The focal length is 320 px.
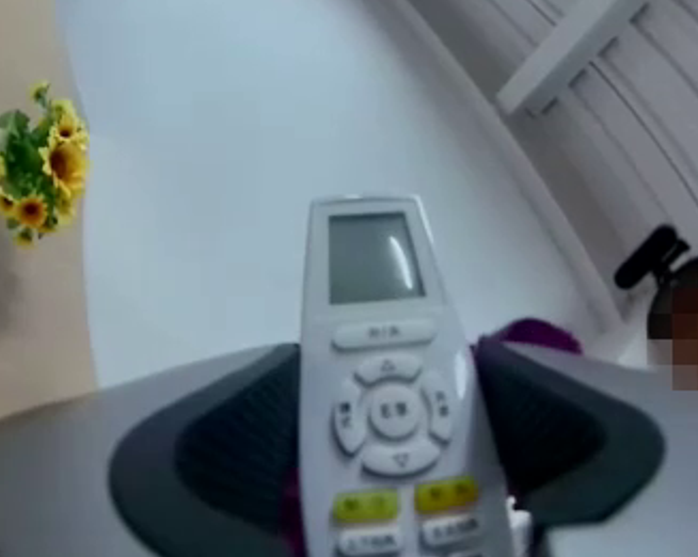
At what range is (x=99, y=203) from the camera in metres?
0.770

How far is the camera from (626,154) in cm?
130.1

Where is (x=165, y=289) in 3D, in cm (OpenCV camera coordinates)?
(-46.8, 4.4, 78.6)

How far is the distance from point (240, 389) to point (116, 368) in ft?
2.701

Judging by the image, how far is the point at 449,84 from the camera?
1.651m

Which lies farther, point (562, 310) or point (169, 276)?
point (562, 310)

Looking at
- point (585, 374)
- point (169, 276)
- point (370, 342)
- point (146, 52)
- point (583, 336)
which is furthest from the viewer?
point (583, 336)

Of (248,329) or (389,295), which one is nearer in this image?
(389,295)

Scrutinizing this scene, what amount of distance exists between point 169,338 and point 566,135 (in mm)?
2144

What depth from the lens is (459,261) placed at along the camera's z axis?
1.186 metres

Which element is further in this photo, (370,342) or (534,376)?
(370,342)

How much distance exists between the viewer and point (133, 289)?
2.474 ft

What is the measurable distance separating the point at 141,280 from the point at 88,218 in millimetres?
242

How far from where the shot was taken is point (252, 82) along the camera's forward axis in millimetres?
1113

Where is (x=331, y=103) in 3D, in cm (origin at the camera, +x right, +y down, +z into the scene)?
(-8.2, -74.1, 123.2)

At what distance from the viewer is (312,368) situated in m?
0.102

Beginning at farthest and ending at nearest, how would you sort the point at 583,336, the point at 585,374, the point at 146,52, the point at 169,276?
the point at 583,336 > the point at 146,52 > the point at 169,276 > the point at 585,374

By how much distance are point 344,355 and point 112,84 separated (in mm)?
1348

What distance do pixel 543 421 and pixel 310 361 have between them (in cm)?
6.7

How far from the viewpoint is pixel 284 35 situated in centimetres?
128.7

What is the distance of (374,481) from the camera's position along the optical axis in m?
0.085

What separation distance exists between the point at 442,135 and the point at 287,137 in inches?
31.70

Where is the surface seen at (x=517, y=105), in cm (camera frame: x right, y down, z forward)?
(95.3, -92.7, 147.2)
